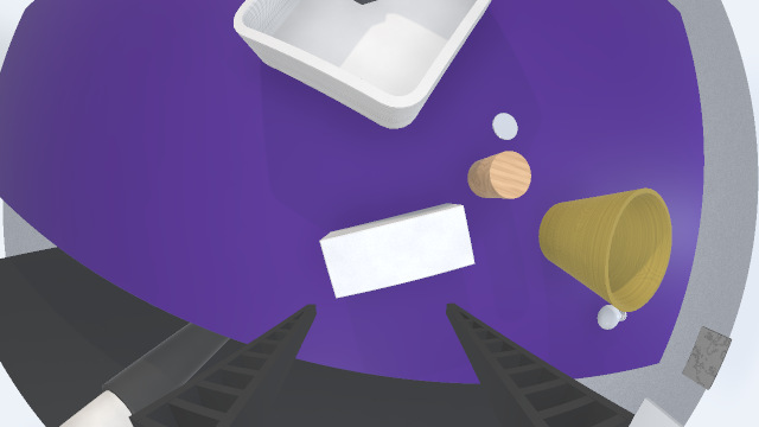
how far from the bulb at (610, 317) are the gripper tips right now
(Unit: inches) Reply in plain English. Straight-line range from the fingertips to the bulb at (610, 317): 9.8 inches.
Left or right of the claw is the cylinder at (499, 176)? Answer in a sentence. From the hand's current position, the cylinder at (499, 176) is to the right.
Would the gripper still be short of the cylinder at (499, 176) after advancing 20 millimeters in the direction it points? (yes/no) Yes
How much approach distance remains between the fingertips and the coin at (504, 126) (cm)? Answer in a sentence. The axial distance from the jaws to the coin at (504, 126) is 8.0 centimeters.
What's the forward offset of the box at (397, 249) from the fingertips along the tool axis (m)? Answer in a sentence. For the fingertips to be even with the box at (397, 249), the arm must advance 0.039 meters.
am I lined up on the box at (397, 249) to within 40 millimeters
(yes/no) Yes
